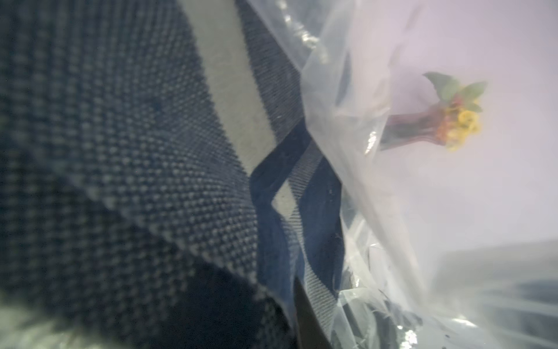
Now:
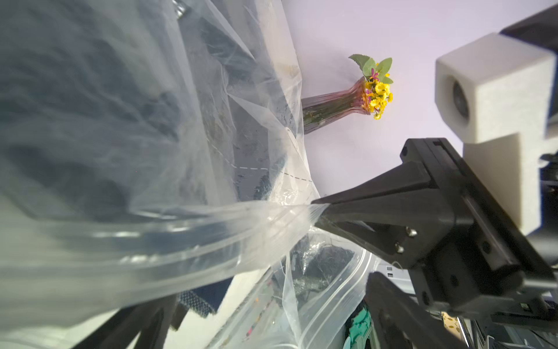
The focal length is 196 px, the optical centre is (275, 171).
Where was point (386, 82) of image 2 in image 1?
[474, 110]
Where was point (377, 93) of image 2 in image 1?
[460, 123]
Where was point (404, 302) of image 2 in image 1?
on the gripper
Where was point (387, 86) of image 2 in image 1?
[475, 115]
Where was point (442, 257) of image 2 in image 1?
out of view
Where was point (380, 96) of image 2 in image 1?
[464, 126]
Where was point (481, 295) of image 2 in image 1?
out of view
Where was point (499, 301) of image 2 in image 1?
out of view
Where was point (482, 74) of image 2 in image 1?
moved
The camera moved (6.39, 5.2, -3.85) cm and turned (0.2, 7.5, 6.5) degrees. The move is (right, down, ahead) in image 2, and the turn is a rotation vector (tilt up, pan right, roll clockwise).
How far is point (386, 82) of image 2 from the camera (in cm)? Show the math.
Match in image 1: (474, 110)
Lens distortion: small
With the camera's turn undone = (474, 110) rotated by (-0.2, -7.5, -6.5) degrees = (421, 99)
Parallax in x = 421 - 386 = 35 px
Pixels from centre = 421 - 275 = 146 px
Depth = (focal length * move right - pixels from centre * move ahead) / parallax = (196 * 6.39 - 146 * (-3.85)) / 35 = (1252.44 - (-562.1)) / 35 = 1814.54 / 35 = 51.8 cm
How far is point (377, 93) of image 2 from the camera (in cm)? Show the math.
Match in image 1: (460, 123)
Lens distortion: small
With the camera's turn undone = (460, 123) rotated by (-0.2, -7.5, -6.5) degrees = (411, 111)
Parallax in x = 411 - 377 = 34 px
Pixels from centre = 411 - 275 = 136 px
Depth = (focal length * move right - pixels from centre * move ahead) / parallax = (196 * 6.39 - 136 * (-3.85)) / 34 = (1252.44 - (-523.6)) / 34 = 1776.04 / 34 = 52.2 cm
